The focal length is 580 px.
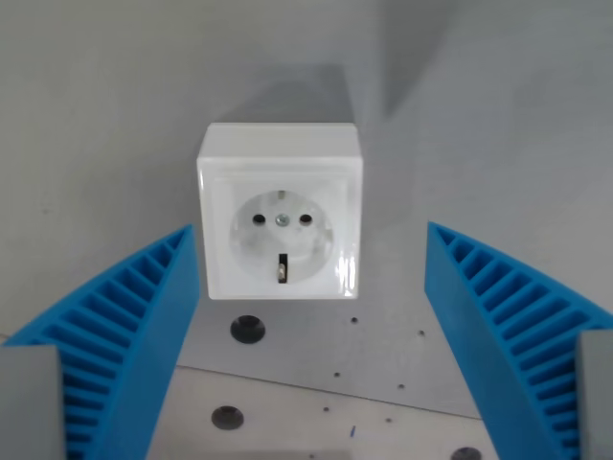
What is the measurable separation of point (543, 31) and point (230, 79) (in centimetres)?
12.9

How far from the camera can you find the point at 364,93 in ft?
0.807

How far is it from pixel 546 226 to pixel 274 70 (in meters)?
0.146

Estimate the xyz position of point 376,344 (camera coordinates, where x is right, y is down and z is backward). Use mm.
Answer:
(35, 57, -305)

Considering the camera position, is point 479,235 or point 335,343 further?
point 335,343

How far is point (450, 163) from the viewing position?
0.854 ft

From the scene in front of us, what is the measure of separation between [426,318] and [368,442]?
0.292 feet

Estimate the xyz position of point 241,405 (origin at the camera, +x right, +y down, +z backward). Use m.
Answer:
(-0.038, 0.094, -0.322)

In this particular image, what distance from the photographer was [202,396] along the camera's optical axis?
0.318 metres

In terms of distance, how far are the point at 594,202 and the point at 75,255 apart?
24.5 cm

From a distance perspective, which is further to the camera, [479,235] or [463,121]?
[479,235]

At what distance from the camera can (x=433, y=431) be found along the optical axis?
332mm

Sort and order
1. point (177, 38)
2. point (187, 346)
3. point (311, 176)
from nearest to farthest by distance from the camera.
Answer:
point (311, 176), point (177, 38), point (187, 346)

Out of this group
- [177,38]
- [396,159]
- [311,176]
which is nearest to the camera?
[311,176]

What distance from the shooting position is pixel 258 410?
1.062 ft

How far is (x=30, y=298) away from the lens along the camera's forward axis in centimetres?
29.0

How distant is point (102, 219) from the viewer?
0.890 feet

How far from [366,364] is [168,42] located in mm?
187

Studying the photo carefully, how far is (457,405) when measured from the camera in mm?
324

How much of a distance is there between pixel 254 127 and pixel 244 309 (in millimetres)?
97

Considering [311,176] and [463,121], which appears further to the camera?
[463,121]

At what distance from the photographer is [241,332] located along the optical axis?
30.0 centimetres

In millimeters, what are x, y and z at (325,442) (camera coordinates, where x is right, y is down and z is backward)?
(9, 119, -334)
